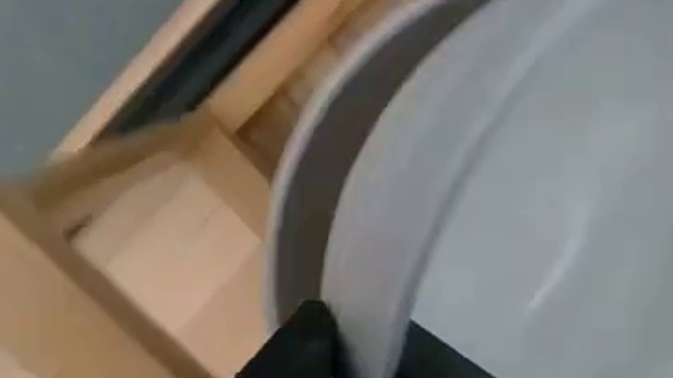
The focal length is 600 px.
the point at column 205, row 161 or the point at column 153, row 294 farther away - the point at column 153, row 294
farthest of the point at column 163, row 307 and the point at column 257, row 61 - the point at column 163, row 307
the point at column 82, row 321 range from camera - 9 centimeters
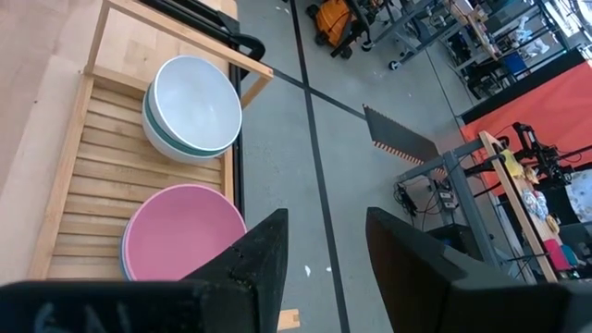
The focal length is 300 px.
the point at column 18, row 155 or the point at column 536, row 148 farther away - the point at column 536, row 148
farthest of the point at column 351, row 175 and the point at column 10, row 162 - the point at column 351, row 175
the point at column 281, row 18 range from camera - 255 centimeters
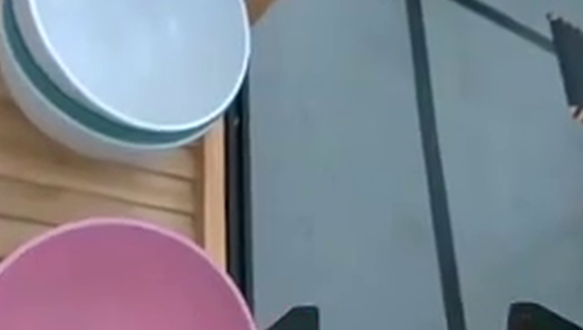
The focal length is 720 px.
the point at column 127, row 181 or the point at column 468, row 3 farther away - the point at column 468, row 3
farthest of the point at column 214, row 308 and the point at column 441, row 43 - the point at column 441, row 43
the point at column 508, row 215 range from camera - 211 centimeters
